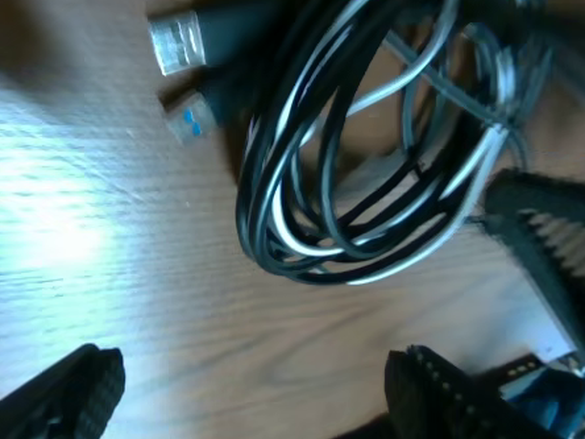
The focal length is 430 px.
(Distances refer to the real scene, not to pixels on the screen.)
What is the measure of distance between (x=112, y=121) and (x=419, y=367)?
0.332 feet

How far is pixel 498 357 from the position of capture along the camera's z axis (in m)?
0.529

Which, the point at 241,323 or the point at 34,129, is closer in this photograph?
the point at 34,129

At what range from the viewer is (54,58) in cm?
10.1

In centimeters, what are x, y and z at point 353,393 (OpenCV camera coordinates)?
(4.9, 14.4, 35.8)

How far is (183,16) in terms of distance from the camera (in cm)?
11.1

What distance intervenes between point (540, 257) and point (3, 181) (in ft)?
0.628

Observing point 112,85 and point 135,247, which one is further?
point 135,247

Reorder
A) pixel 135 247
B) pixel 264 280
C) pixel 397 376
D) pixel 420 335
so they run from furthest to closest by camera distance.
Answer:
pixel 420 335, pixel 264 280, pixel 135 247, pixel 397 376

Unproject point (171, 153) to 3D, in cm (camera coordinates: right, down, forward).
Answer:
(-3.9, -2.1, 13.5)

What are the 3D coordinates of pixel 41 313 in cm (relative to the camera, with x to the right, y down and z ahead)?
(-9.1, 3.4, 14.7)

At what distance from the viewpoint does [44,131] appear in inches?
4.35

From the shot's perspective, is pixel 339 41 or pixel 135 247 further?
pixel 135 247

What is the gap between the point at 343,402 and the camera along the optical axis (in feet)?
1.192

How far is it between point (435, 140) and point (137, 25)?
137 mm

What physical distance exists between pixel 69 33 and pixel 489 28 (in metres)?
0.148

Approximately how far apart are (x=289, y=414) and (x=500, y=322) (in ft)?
0.786

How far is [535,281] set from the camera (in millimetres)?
180

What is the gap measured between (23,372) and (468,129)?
0.208m

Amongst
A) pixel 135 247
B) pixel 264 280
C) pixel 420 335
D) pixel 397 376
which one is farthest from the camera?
pixel 420 335

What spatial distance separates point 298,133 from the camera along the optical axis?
12.5cm

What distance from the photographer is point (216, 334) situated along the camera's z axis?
0.210 meters

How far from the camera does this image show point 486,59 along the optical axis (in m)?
0.173
